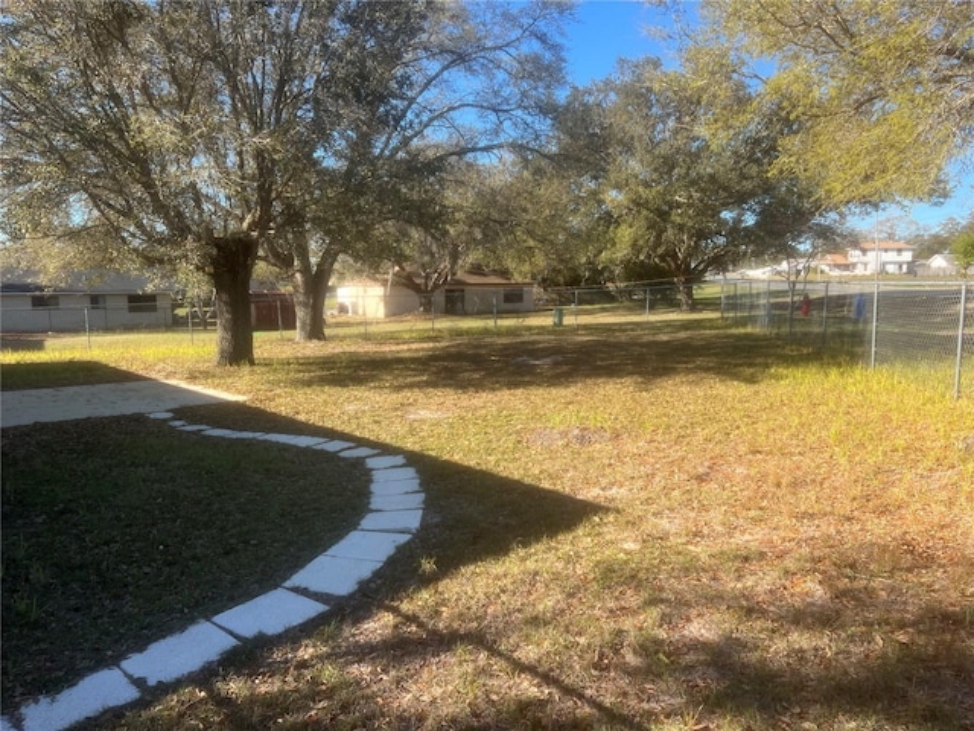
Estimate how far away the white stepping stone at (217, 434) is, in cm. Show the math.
Edge pixels: (202, 431), (236, 434)
Actual size ≈ 36.0 cm
Size in the image = √((236 − 202)² + (434 − 431)²) = 34 px
Focal length ≈ 650 px
Distance = focal length × actual size / size in the image = 650 × 36.0 / 34 = 688.2 cm
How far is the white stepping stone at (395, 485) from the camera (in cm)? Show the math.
Edge pixels: (371, 489), (419, 485)
Actual size ≈ 37.0 cm
Size in the image = √((419 − 371)² + (489 − 485)²) = 48 px
Distance = focal length × actual size / size in the image = 650 × 37.0 / 48 = 501.0 cm
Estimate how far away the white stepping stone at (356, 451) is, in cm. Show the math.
Edge pixels: (338, 455), (379, 452)
Actual size ≈ 37.7 cm
Size in the image = √((379 − 338)² + (455 − 452)²) = 41 px
Distance = focal length × actual size / size in the image = 650 × 37.7 / 41 = 597.7 cm
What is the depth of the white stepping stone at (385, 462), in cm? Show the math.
Edge pixels: (365, 464), (405, 459)
Actual size ≈ 34.8 cm
Size in the image = √((405 − 365)² + (464 − 459)²) = 40 px
Distance = focal length × actual size / size in the image = 650 × 34.8 / 40 = 565.5 cm
